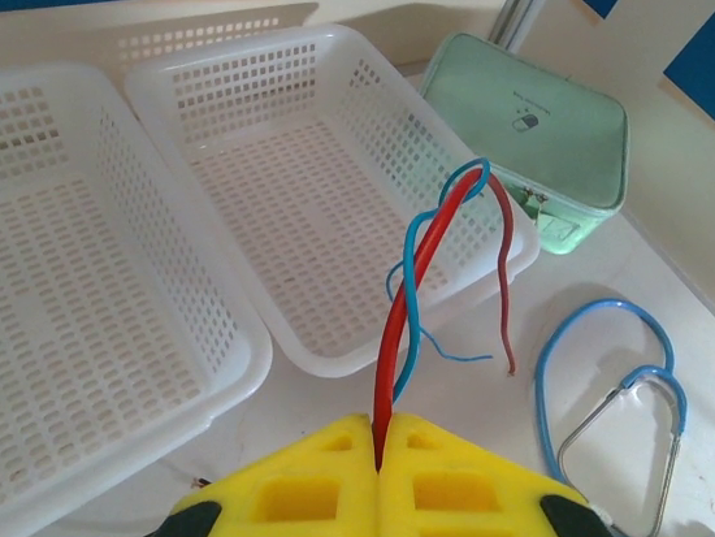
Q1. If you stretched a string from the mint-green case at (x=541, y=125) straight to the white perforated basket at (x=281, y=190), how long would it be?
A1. 31.0 cm

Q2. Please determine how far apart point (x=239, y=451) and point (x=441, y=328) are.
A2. 22.2 cm

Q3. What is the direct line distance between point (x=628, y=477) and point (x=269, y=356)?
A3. 36.3 cm

